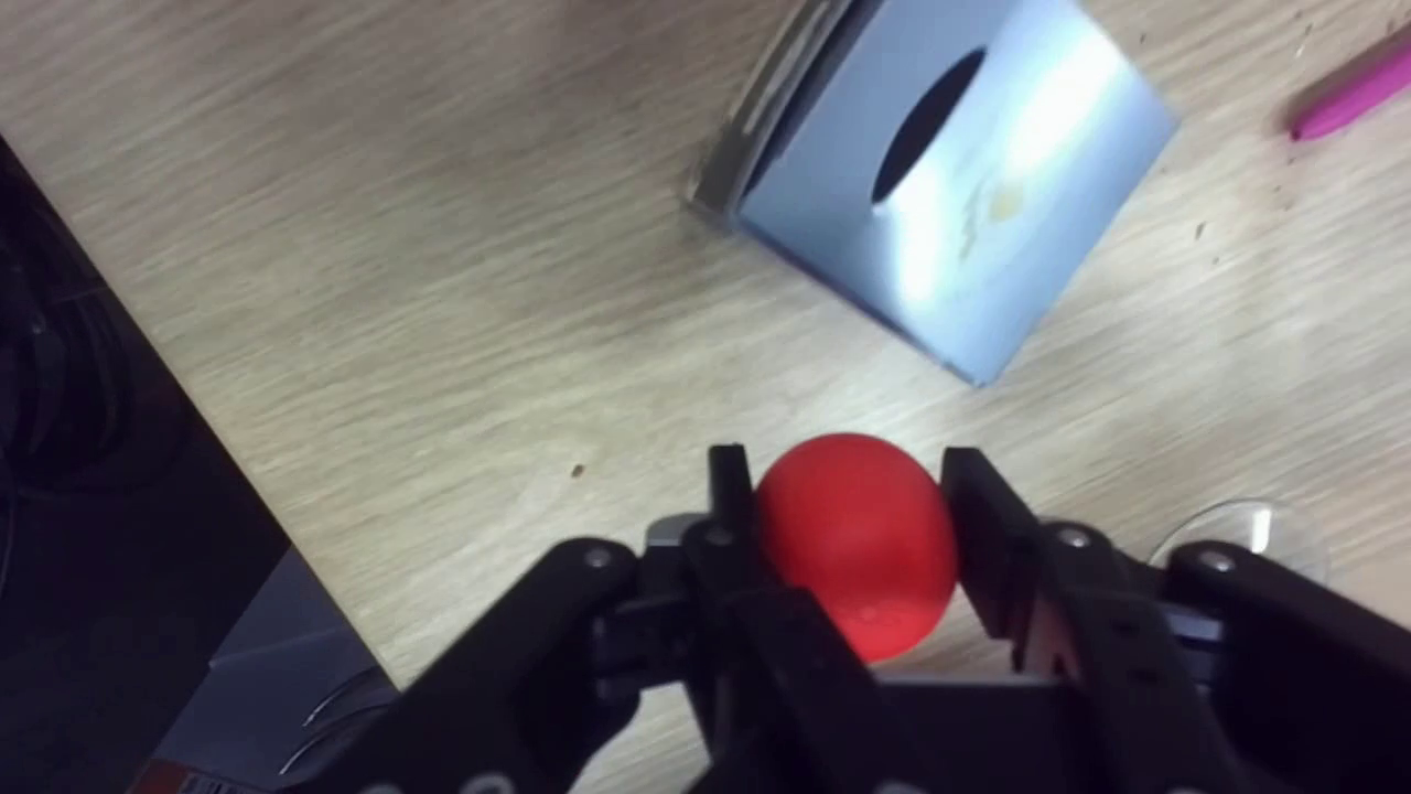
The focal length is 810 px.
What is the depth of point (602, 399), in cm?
24.2
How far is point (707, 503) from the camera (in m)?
0.256
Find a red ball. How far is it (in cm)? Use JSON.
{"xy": [854, 516], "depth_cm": 13.8}
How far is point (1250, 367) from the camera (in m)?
0.273
